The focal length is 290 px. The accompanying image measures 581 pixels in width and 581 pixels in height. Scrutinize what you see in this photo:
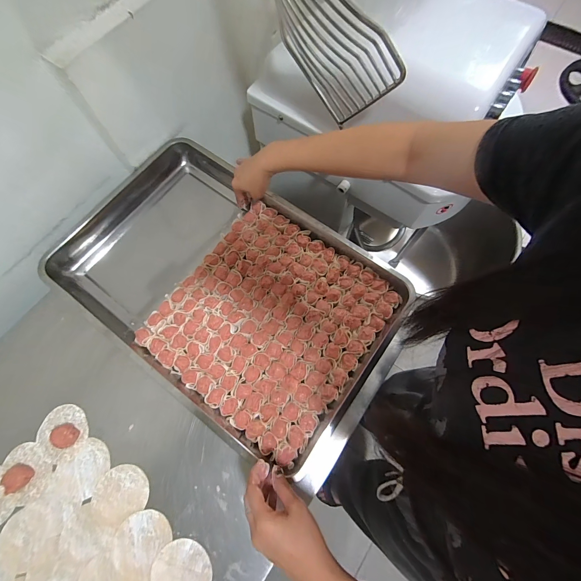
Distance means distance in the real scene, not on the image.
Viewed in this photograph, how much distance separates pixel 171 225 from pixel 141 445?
0.577 meters

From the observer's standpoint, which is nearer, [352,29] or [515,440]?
[515,440]

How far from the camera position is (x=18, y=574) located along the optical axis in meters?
0.416

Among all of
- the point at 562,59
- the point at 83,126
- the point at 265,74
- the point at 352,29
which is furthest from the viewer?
the point at 562,59

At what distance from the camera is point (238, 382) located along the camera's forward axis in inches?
18.78

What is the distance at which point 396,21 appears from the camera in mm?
578

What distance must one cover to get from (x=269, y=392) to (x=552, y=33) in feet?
8.434

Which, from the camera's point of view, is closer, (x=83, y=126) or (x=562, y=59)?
(x=83, y=126)

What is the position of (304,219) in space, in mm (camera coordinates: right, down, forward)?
(28, -139, 559)

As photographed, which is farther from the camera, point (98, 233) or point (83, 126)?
point (98, 233)

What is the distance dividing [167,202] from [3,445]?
600 mm

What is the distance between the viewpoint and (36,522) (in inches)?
17.20

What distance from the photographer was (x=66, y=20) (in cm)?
39.6

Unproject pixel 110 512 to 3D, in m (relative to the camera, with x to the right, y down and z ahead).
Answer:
(-0.276, 0.340, 0.440)

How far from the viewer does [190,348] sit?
0.494 m

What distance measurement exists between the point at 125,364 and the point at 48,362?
0.162 meters

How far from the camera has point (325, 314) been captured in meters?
0.514

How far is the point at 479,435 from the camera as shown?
0.195 m

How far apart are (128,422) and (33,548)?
0.205 meters

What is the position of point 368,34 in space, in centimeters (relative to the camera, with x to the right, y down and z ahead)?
(9.9, -32.3, 36.1)

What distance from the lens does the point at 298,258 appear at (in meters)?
0.544

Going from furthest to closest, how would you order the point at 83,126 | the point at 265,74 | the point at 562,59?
1. the point at 562,59
2. the point at 265,74
3. the point at 83,126

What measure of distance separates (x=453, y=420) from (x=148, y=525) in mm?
479
